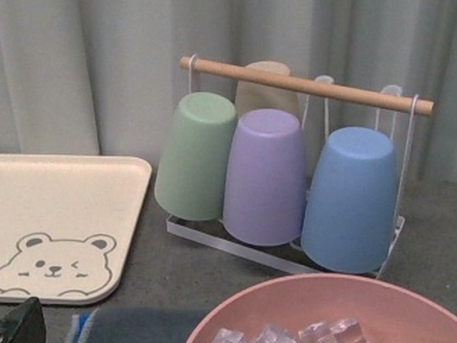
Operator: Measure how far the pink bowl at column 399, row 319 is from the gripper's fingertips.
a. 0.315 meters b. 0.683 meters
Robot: a.
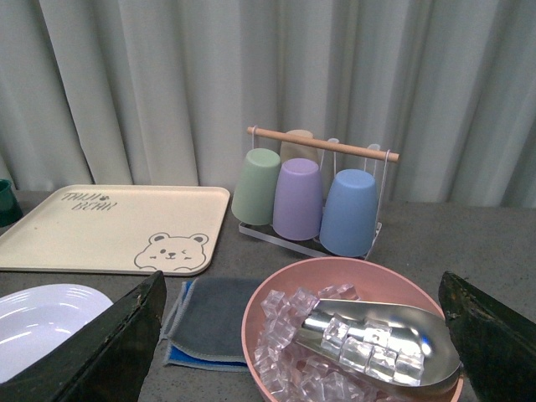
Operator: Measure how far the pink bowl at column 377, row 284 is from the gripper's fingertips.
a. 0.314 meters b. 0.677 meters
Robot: a.
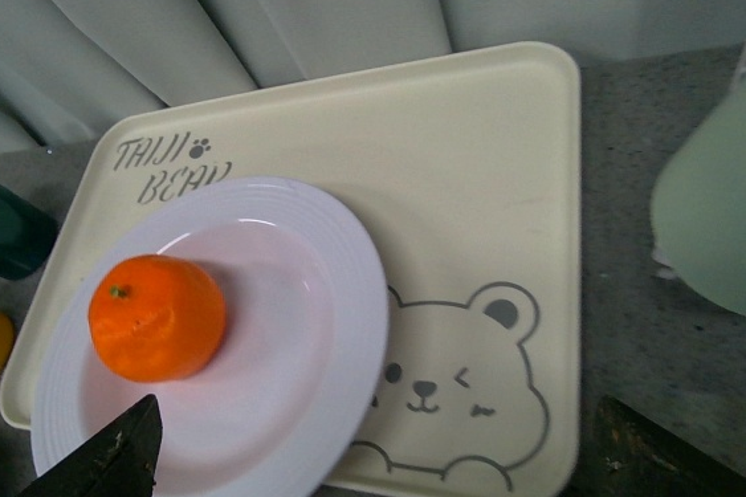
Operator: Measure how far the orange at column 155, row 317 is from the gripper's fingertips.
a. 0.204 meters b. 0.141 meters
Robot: a.
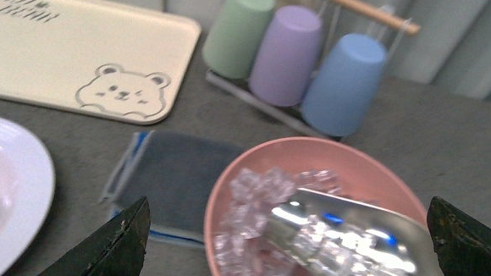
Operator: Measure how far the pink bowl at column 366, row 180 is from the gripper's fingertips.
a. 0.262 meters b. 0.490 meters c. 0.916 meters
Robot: a.
